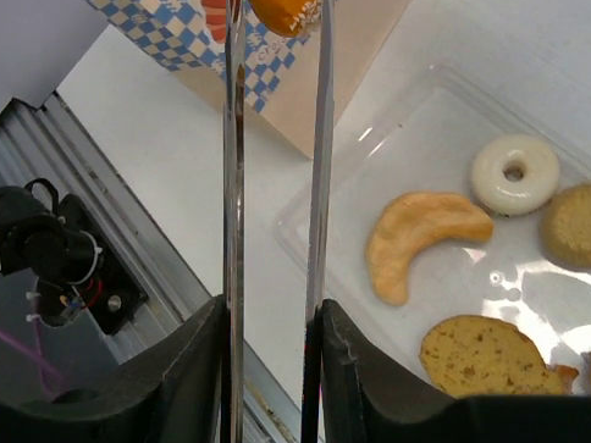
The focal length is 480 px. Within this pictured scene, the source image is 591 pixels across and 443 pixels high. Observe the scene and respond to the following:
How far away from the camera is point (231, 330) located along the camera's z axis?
5.16 inches

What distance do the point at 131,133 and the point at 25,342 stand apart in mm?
305

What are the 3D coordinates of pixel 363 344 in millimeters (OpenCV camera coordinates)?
(15, 26, 101)

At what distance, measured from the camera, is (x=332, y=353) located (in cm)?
9.8

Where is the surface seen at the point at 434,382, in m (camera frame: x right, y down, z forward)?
(0.113, 0.131, 0.380)

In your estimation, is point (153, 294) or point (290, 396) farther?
point (153, 294)

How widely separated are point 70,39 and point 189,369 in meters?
0.770

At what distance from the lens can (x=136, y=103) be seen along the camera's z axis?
2.091 ft

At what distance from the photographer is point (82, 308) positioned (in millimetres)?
579

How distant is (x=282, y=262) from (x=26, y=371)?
380 millimetres

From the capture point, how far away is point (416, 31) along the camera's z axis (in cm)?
50.4

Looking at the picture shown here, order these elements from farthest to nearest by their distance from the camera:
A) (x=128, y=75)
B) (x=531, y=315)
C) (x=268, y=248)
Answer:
1. (x=128, y=75)
2. (x=268, y=248)
3. (x=531, y=315)

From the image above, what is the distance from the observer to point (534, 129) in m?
0.432

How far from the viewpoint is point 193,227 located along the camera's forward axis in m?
0.550

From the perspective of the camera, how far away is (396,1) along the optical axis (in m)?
0.505

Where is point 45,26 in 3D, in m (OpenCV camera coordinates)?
(-0.354, -0.276, 0.690)

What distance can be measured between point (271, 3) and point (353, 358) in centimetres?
12.0

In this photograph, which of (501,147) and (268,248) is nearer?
(501,147)

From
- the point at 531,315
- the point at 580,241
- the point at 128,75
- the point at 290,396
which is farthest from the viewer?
the point at 128,75

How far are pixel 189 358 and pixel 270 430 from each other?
40.8 centimetres

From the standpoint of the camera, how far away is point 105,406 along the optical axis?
63 millimetres

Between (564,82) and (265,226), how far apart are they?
12.29 inches

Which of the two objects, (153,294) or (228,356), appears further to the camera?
(153,294)
